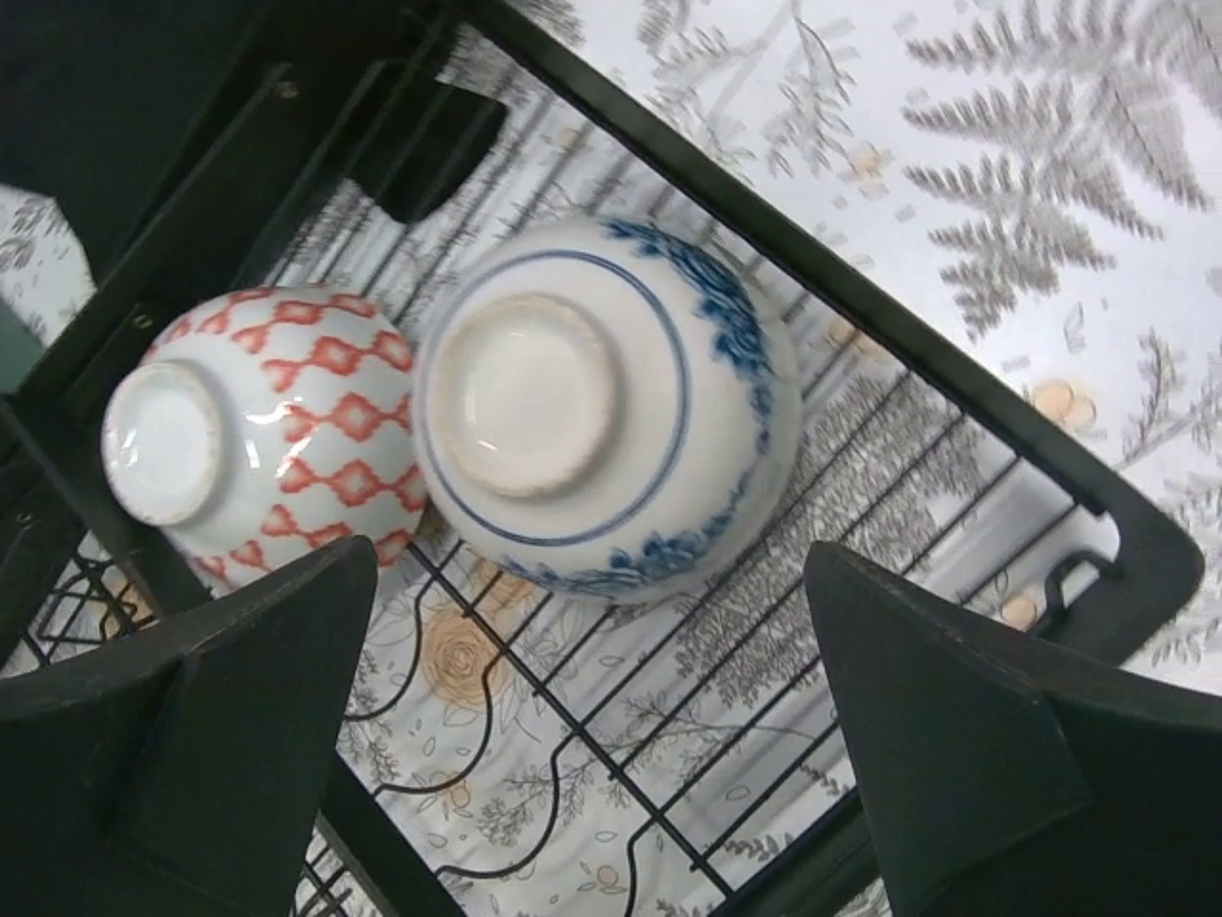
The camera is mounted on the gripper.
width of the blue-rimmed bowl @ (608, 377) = 10 cm.
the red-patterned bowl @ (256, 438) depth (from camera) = 22 cm.
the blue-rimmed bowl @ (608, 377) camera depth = 17 cm.
